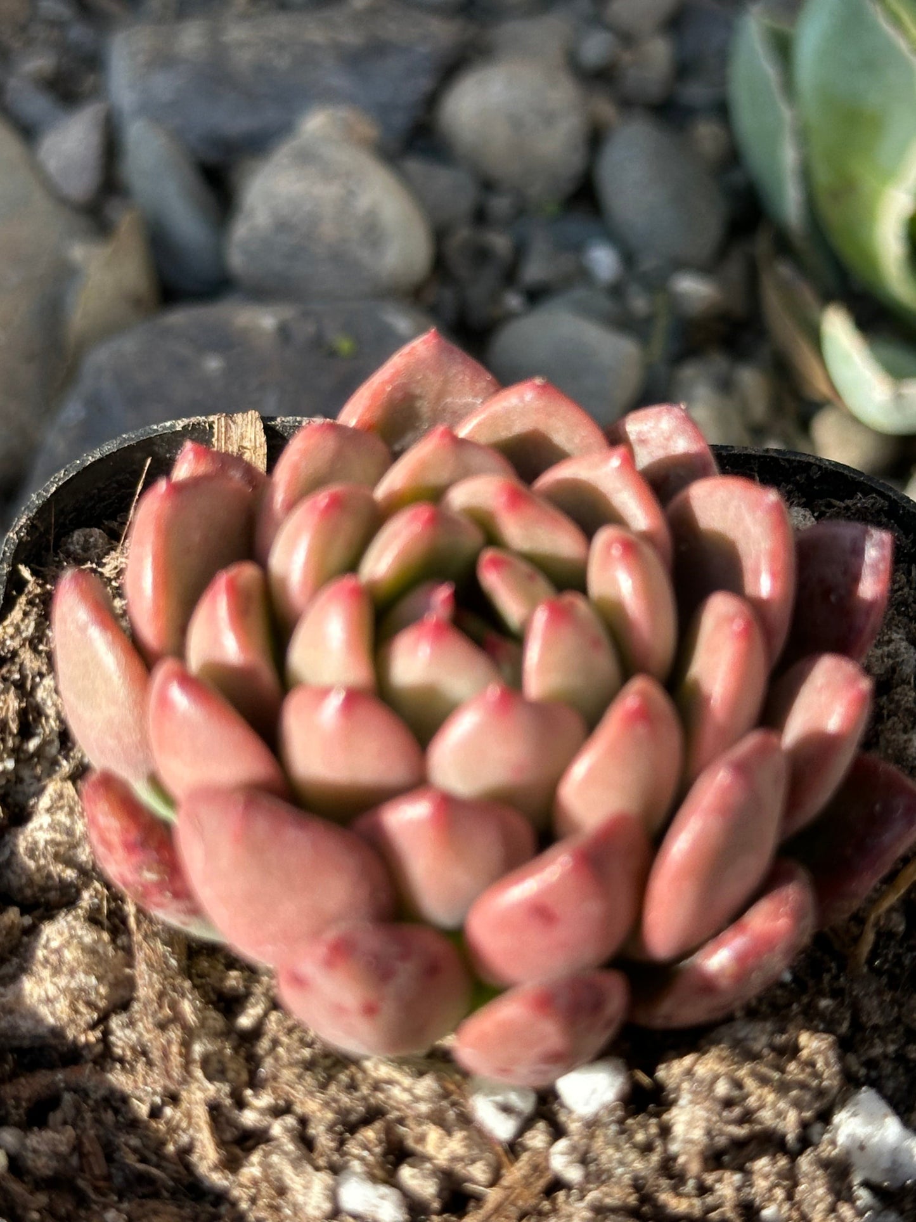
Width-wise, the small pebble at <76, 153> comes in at 0.012m.
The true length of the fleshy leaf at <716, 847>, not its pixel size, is 0.019m.
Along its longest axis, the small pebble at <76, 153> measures 0.019m.
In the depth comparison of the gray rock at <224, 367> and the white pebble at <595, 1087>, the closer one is the white pebble.
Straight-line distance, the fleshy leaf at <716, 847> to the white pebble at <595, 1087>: 0.029m.
